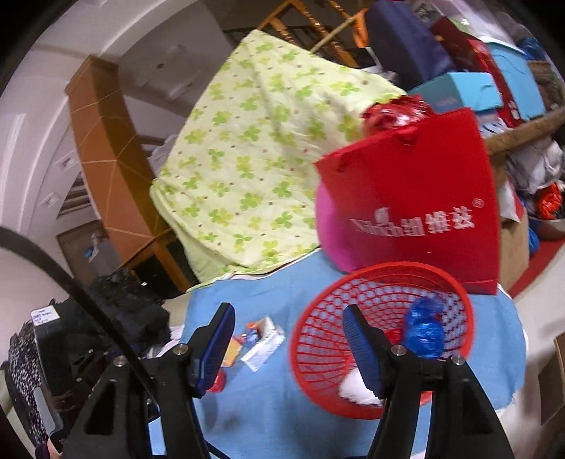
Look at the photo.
1. Give the 3D distance separating pixel x=286, y=405 and pixel x=178, y=138. In m, please. Digits only.
1.487
2. Can you tell if pixel x=204, y=143 is closer to the camera than pixel x=263, y=91? Write 1 for yes and 0 for no.
0
3. Depth of pixel x=123, y=175 from the viewer, in m? Digits only.
1.013
4. What is the true 3D distance from pixel x=204, y=143 to pixel x=123, y=175, in m? Digits only.
0.560
5. In terms of distance from the camera, does pixel x=286, y=405 exceed pixel x=189, y=177? Write 1 for yes and 0 for no.
0
6. Need depth of pixel x=178, y=138 from the camera. In m, please. Digits only.
1.155
